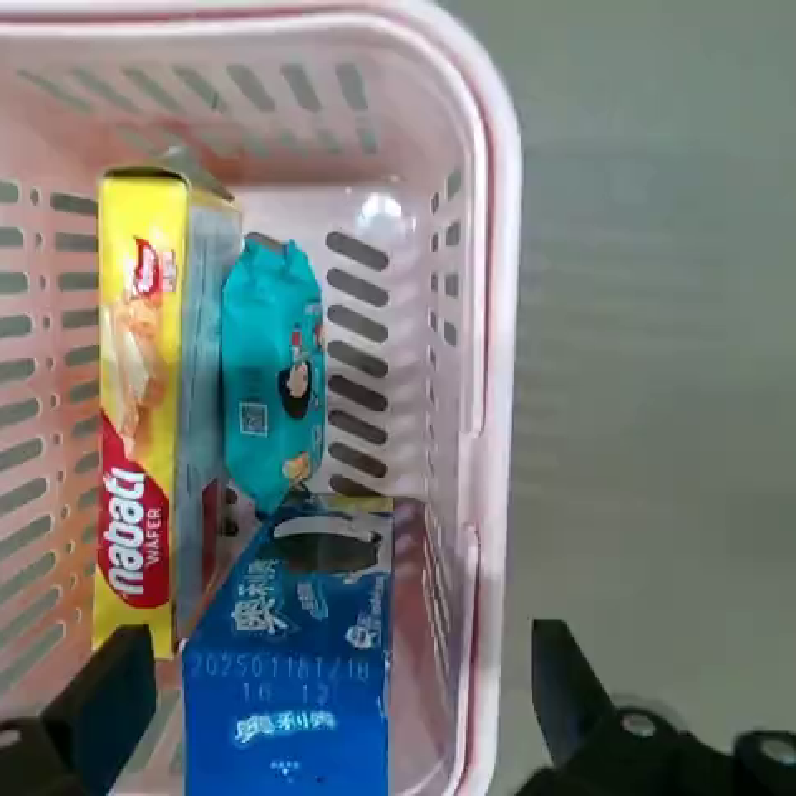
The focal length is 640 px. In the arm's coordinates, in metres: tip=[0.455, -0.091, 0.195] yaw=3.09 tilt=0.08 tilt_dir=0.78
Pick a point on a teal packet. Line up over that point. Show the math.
Teal packet: pixel (274, 390)
Where the gripper would land: (387, 442)
Error right in the picture ~ -0.048 m
Error up in the picture ~ 0.036 m
Picture right, in the arm's axes = (cos(yaw), sin(yaw)) = (cos(3.09), sin(3.09)) = (-0.999, 0.052)
Picture up, in the arm's axes = (-sin(yaw), cos(yaw)) = (-0.052, -0.999)
Move = error right * picture right + error up * picture up = -0.048 * (-0.999, 0.052) + 0.036 * (-0.052, -0.999) = (0.046, -0.038) m
New position = tip + move = (0.455, -0.091) + (0.046, -0.038) = (0.501, -0.129) m
Distance to move = sqrt(0.046**2 + (-0.038)**2) = 0.060 m
Lined up to begin with (within 0.02 m)? 0.060 >= 0.02, so no
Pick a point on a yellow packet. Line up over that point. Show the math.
Yellow packet: pixel (141, 448)
Where the gripper would land: (387, 442)
Error right in the picture ~ -0.090 m
Error up in the picture ~ 0.020 m
Picture right, in the arm's axes = (cos(yaw), sin(yaw)) = (cos(3.09), sin(3.09)) = (-0.999, 0.052)
Picture up, in the arm's axes = (-sin(yaw), cos(yaw)) = (-0.052, -0.999)
Move = error right * picture right + error up * picture up = -0.090 * (-0.999, 0.052) + 0.020 * (-0.052, -0.999) = (0.089, -0.025) m
New position = tip + move = (0.455, -0.091) + (0.089, -0.025) = (0.544, -0.116) m
Distance to move = sqrt(0.089**2 + (-0.025)**2) = 0.092 m
Lined up to begin with (within 0.02 m)? 0.092 >= 0.02, so no
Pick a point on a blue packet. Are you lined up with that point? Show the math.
Blue packet: pixel (291, 664)
Where the gripper would land: (387, 442)
Error right in the picture ~ -0.018 m
Error up in the picture ~ -0.021 m
Picture right, in the arm's axes = (cos(yaw), sin(yaw)) = (cos(3.09), sin(3.09)) = (-0.999, 0.052)
Picture up, in the arm's axes = (-sin(yaw), cos(yaw)) = (-0.052, -0.999)
Move = error right * picture right + error up * picture up = -0.018 * (-0.999, 0.052) + (-0.021) * (-0.052, -0.999) = (0.019, 0.020) m
New position = tip + move = (0.455, -0.091) + (0.019, 0.020) = (0.474, -0.071) m
Distance to move = sqrt(0.019**2 + 0.020**2) = 0.028 m
Lined up (within 0.02 m)? 0.028 >= 0.02, so no
